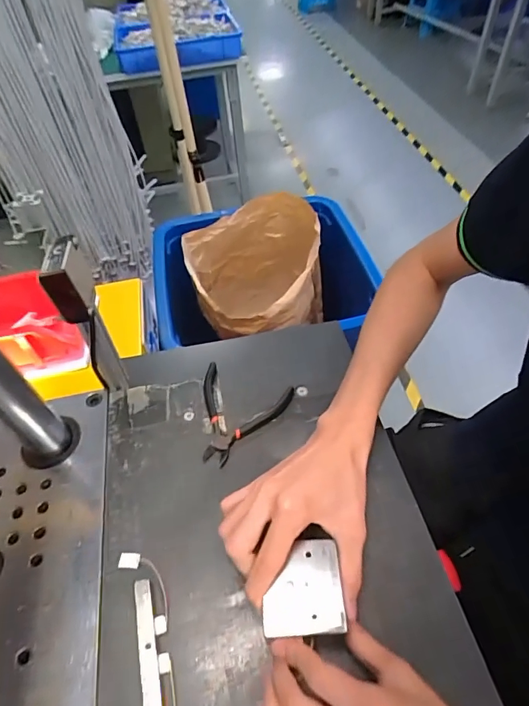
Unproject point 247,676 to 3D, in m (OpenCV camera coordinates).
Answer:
(-0.013, 0.255, 0.338)

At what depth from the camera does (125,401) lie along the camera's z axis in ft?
1.659

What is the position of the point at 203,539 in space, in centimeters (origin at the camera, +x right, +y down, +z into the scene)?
(-5.7, 17.5, 40.2)

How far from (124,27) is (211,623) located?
2.336 m

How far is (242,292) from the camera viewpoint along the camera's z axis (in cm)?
128.1

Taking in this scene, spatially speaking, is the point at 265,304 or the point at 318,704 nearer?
the point at 318,704

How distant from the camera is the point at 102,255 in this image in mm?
1467

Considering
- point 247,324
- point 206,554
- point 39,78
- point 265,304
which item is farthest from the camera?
point 265,304

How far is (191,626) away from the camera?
0.355m

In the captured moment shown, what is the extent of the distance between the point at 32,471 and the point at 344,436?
331 millimetres

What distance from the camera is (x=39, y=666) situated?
1.134 feet

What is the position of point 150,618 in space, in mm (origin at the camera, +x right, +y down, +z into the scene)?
(-94, 218, 354)

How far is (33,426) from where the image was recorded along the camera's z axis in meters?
0.431

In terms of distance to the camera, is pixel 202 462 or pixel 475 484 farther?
pixel 475 484

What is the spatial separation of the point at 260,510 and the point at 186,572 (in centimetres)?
10.9

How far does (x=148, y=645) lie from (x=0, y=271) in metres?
1.628

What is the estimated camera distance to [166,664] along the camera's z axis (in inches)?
13.24

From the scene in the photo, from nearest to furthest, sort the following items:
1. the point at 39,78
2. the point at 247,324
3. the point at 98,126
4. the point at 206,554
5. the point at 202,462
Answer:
1. the point at 206,554
2. the point at 202,462
3. the point at 247,324
4. the point at 39,78
5. the point at 98,126

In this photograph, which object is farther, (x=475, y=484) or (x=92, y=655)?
(x=475, y=484)

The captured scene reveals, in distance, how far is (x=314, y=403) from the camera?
1.616 feet

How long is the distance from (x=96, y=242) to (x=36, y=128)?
0.410m

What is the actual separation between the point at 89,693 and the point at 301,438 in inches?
11.02

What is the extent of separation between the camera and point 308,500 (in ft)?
1.068
